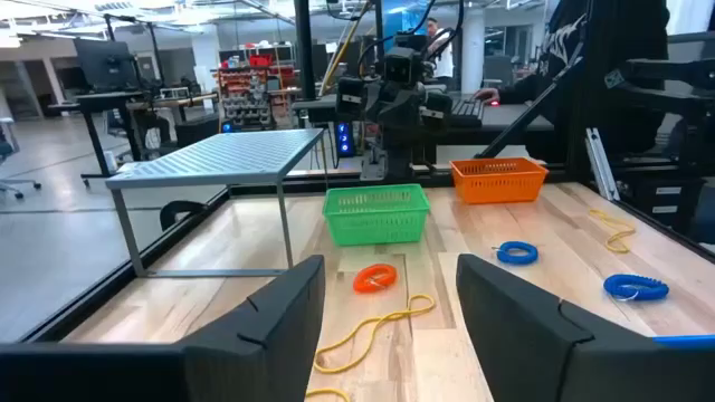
Is the spot at x=19, y=342 more remote from the camera than the spot at x=51, y=58?
(a) Yes (b) No
b
Looking at this photo, what's the depth of the spot at x=101, y=135?
(a) 115.5 centimeters (b) 758.9 centimeters (c) 405.2 centimeters (d) 216.3 centimeters
c
The spot at x=621, y=213 from the spot at x=101, y=135, distance?
(a) 490.0 centimeters (b) 848.5 centimeters (c) 1469.1 centimeters
a
